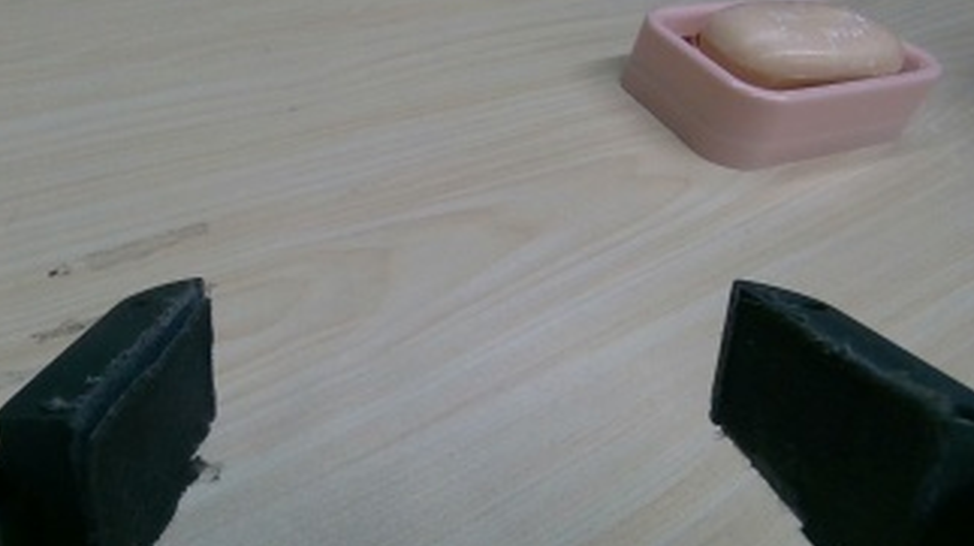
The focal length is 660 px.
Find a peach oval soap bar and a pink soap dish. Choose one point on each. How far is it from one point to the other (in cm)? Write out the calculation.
Peach oval soap bar: at (791, 43), depth ≈ 27.4 cm
Pink soap dish: at (752, 128), depth ≈ 27.0 cm
Difference across the image ≈ 4.2 cm
Depth difference = 27.4 - 27.0 = 0.4 cm
Straight-line distance = √(difference across the image² + depth difference²) = √(4.2² + 0.4²) = 4.2 cm
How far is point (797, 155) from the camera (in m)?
0.287
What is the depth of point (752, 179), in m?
0.275
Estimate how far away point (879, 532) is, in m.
0.068
